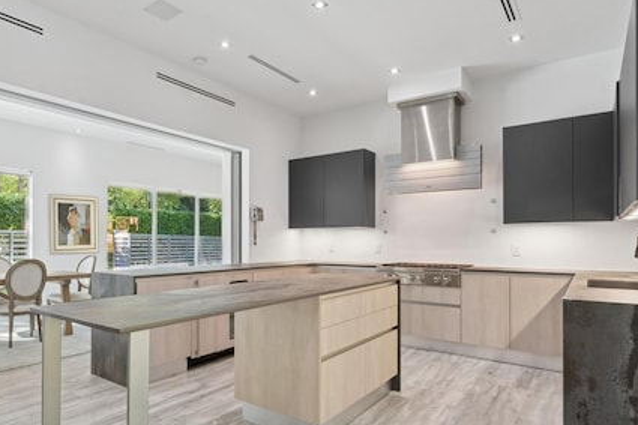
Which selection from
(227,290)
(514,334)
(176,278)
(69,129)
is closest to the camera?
(227,290)

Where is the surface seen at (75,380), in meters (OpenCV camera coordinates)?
(-2.08, 1.44, 3.30)

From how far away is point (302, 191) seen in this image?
6272mm

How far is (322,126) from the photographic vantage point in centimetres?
653

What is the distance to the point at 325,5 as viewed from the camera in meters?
3.59

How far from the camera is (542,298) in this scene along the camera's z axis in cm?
436

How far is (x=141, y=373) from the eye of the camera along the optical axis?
1.42m

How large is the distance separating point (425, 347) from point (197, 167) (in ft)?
20.6

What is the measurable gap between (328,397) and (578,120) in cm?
370

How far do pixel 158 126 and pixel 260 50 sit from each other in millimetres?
1335

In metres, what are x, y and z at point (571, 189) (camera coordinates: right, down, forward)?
(2.40, -0.20, 4.55)

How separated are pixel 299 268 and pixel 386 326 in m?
2.19

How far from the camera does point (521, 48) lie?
15.1 ft

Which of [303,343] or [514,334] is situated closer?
[303,343]

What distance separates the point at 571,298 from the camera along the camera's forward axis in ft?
7.39

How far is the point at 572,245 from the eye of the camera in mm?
4894

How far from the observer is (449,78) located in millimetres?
5068

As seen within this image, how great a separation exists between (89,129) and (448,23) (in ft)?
18.7

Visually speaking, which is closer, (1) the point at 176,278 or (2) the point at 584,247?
(1) the point at 176,278

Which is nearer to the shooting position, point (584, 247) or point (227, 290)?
point (227, 290)

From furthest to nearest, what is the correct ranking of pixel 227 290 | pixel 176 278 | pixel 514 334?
1. pixel 514 334
2. pixel 176 278
3. pixel 227 290

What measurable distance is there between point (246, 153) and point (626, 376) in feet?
14.9

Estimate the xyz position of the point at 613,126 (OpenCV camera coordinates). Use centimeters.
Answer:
(262, -76, 433)
